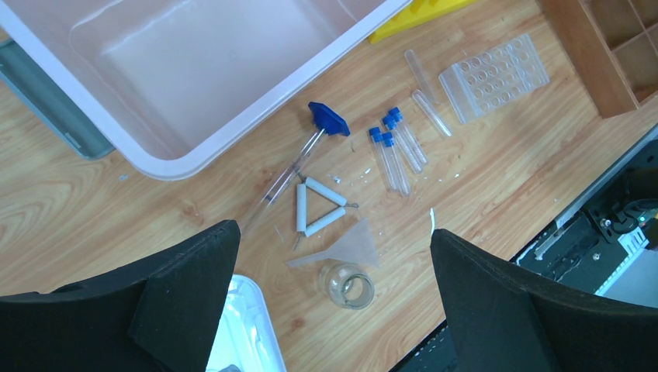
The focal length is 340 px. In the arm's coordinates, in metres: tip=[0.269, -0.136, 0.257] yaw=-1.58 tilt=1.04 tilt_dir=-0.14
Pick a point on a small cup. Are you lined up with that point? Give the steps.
Small cup: at (347, 284)
Going straight down, the gripper lands at: (288, 236)
Offset right in the picture ≈ 0.050 m
Offset up in the picture ≈ -0.045 m
Picture right, in the arm's axes = (cos(yaw), sin(yaw)) = (cos(-1.58), sin(-1.58)) = (-0.009, -1.000)
Picture up, in the arm's axes = (-sin(yaw), cos(yaw)) = (1.000, -0.009)
Move = offset right × picture right + offset up × picture up = 0.050 × (-0.009, -1.000) + (-0.045) × (1.000, -0.009) = (-0.045, -0.050) m
New position = tip + move = (0.269, -0.136) + (-0.045, -0.050) = (0.224, -0.186) m
Distance to move = √((-0.045)² + (-0.050)²) = 0.067 m
Lined up (within 0.02 m)? 0.067 ≥ 0.02, so no
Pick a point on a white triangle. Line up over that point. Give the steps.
White triangle: at (314, 208)
Going straight down, the gripper lands at: (288, 236)
Offset right in the picture ≈ 0.029 m
Offset up in the picture ≈ 0.033 m
Picture right, in the arm's axes = (cos(yaw), sin(yaw)) = (cos(-1.58), sin(-1.58)) = (-0.009, -1.000)
Picture up, in the arm's axes = (-sin(yaw), cos(yaw)) = (1.000, -0.009)
Move = offset right × picture right + offset up × picture up = 0.029 × (-0.009, -1.000) + 0.033 × (1.000, -0.009) = (0.033, -0.029) m
New position = tip + move = (0.269, -0.136) + (0.033, -0.029) = (0.302, -0.165) m
Distance to move = √(0.033² + (-0.029)²) = 0.044 m
Already lined up (within 0.02 m)? 0.044 ≥ 0.02, so no
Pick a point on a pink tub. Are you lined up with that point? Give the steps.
Pink tub: at (194, 70)
Going straight down, the gripper lands at: (288, 236)
Offset right in the picture ≈ -0.116 m
Offset up in the picture ≈ 0.183 m
Picture right, in the arm's axes = (cos(yaw), sin(yaw)) = (cos(-1.58), sin(-1.58)) = (-0.009, -1.000)
Picture up, in the arm's axes = (-sin(yaw), cos(yaw)) = (1.000, -0.009)
Move = offset right × picture right + offset up × picture up = -0.116 × (-0.009, -1.000) + 0.183 × (1.000, -0.009) = (0.184, 0.114) m
New position = tip + move = (0.269, -0.136) + (0.184, 0.114) = (0.453, -0.022) m
Distance to move = √(0.184² + 0.114²) = 0.216 m
Lined up (within 0.02 m)? 0.216 ≥ 0.02, so no
